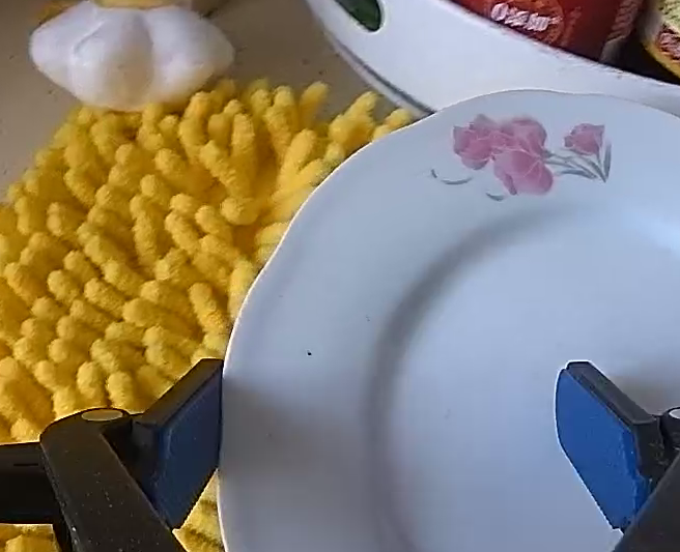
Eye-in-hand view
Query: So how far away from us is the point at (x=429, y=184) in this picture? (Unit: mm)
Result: 172 mm
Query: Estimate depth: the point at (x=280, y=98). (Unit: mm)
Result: 250 mm
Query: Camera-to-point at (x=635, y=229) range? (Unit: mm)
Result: 178 mm
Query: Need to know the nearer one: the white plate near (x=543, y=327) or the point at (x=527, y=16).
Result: the white plate near (x=543, y=327)
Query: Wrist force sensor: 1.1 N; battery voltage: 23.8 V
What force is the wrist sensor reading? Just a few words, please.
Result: 1.1 N
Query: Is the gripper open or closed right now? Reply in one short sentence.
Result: The gripper is open.
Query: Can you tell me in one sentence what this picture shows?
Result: A gripper with blue pads is at a white plate with pink flowers on it, next to a fluffy yellow cloth, with a white bulb-shaped object and a white container of packaged items behind.
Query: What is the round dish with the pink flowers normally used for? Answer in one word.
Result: Serving
